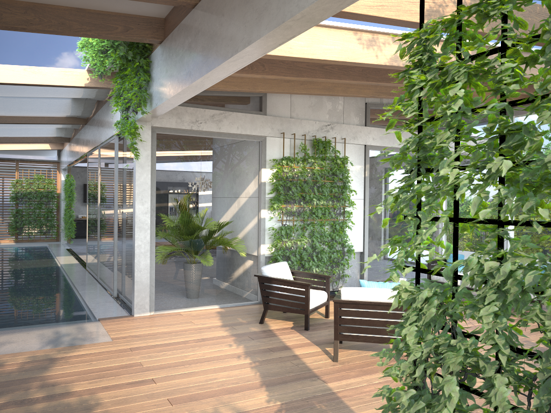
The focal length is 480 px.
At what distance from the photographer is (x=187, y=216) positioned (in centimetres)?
700

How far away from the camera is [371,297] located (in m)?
4.73

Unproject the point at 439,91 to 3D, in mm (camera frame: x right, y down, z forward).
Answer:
(685, -479, 1988)

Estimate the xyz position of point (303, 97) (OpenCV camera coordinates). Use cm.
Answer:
(47, -181, 789)

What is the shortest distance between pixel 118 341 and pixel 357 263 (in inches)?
178

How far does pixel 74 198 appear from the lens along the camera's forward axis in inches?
650

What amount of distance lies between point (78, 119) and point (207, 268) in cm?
630

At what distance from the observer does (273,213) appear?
24.2 feet

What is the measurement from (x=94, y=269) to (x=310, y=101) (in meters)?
5.73

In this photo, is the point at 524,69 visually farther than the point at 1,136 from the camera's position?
No

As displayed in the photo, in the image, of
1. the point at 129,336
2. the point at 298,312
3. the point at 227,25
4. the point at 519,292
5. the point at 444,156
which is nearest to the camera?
the point at 519,292

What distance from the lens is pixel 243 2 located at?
3446 millimetres

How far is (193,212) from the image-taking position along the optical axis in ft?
23.1

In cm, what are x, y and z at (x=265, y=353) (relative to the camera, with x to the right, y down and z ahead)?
(-11, 156, 508)

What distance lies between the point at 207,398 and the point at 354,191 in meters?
5.08

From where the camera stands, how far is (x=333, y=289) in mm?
8049

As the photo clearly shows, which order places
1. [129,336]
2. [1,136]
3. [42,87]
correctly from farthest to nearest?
[1,136]
[42,87]
[129,336]

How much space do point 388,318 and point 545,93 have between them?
3.54m

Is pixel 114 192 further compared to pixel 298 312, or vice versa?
pixel 114 192

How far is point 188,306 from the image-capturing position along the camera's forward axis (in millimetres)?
7019

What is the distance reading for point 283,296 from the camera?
6.14m

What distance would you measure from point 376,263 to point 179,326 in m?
4.04

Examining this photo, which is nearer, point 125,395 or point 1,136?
point 125,395
